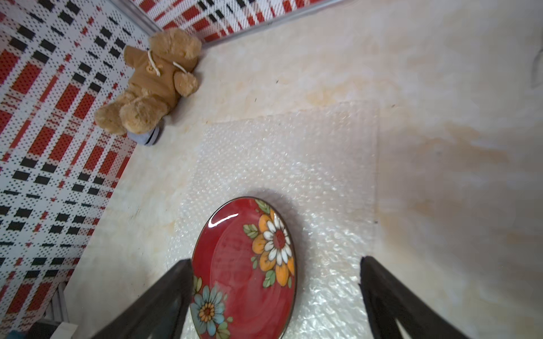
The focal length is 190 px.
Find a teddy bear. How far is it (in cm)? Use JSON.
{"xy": [163, 80], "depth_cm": 47.1}
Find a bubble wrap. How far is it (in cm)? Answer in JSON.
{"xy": [298, 160], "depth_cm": 25.1}
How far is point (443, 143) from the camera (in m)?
0.175
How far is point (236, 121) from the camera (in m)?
0.354
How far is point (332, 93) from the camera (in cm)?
26.2
